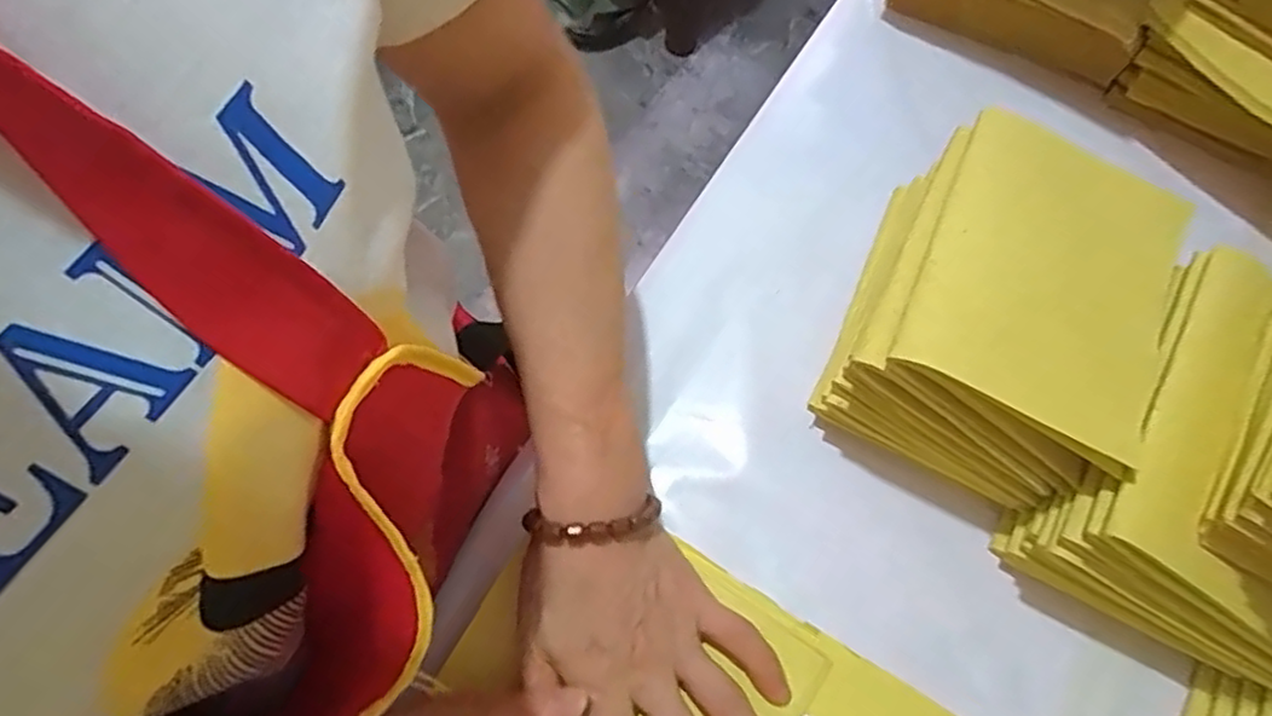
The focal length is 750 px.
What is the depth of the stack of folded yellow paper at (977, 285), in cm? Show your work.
Endpoints: (1087, 151), (953, 481)
Real span ≈ 17.9 cm
Apparent span = √((1087 − 953)² + (481 − 151)²) = 356 px
Distance = focal length × real span ÷ apparent span = 750 × 17.9 ÷ 356 = 37.7 cm
